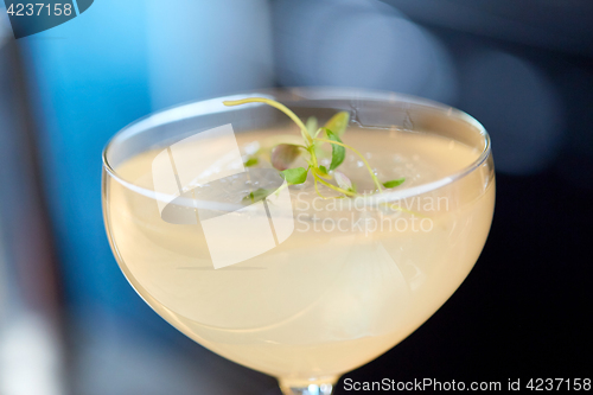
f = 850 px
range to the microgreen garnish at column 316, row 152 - 207 millimetres
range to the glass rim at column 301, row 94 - 236 millimetres
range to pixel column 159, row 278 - 182 millimetres
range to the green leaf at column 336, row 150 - 194 millimetres
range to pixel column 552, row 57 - 259 millimetres
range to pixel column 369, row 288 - 172 millimetres
